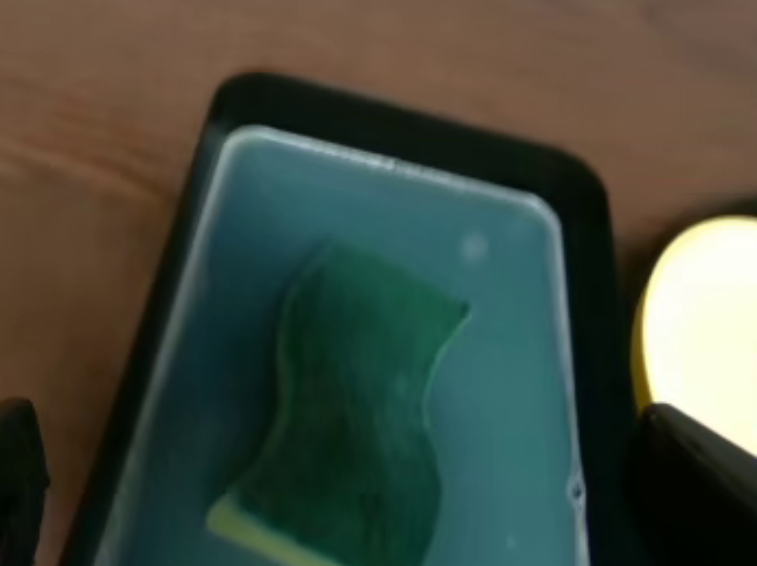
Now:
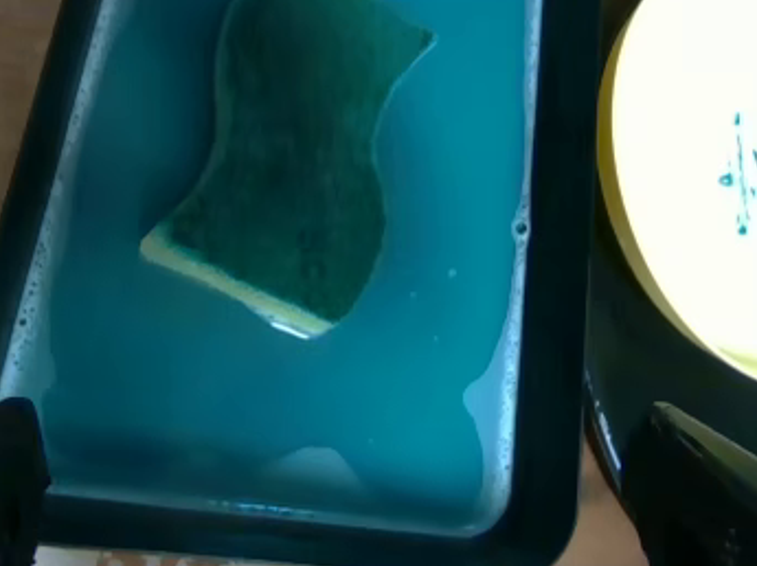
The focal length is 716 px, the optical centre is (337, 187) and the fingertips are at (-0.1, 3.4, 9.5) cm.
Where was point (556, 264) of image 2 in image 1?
[616, 527]
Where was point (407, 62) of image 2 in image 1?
[448, 333]
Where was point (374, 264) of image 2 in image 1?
[434, 530]
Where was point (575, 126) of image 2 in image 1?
[611, 382]
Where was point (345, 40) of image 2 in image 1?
[393, 314]
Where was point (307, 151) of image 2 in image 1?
[364, 417]
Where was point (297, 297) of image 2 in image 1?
[361, 563]
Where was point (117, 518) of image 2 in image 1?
out of view
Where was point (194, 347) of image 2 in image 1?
out of view
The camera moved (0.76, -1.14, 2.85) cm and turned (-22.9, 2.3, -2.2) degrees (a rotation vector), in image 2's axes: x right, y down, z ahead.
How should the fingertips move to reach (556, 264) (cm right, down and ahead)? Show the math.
Match in image 1: (616, 527)
Lens distortion: small, but the point shifts too little to triangulate reliably
Estimated depth: about 26.1 cm
Right of the camera = (x - centre x) * depth / focal length = (556 - 337) * 26.1 / 716 = 8.0 cm
Down from the camera = (y - centre y) * depth / focal length = (264 - 187) * 26.1 / 716 = 2.8 cm
Offset = (right, down, depth) - fingertips = (8.0, 2.8, 26.1) - (-0.1, 3.4, 9.5) = (8.1, -0.6, 16.6) cm
If I closed now, would that point be between the fingertips? no
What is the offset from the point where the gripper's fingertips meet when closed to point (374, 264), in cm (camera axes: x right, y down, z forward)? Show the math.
Match in image 1: (434, 530)
Lens distortion: small
Corrected for the turn = (434, 530) rotated by (22.9, -2.3, 2.2) degrees = (390, 223)
Disparity in y = 223 - 264 = -41 px
Pixels from centre = 223 - 187 = 36 px
Depth = (focal length * move down - pixels from centre * move ahead) / disparity = (716 * (-1.14) - 36 * 2.85) / (-41) = (-816.24 - 102.6) / (-41) = -918.84 / (-41) = 22.4 cm
Right of the camera = (x - centre x) * depth / focal length = (374 - 337) * 22.4 / 716 = 1.2 cm
Down from the camera = (y - centre y) * depth / focal length = (264 - 187) * 22.4 / 716 = 2.4 cm
Offset = (right, down, depth) - fingertips = (1.2, 2.4, 22.4) - (-0.1, 3.4, 9.5) = (1.3, -1.0, 12.9) cm
If I closed now, would that point be between the fingertips? no
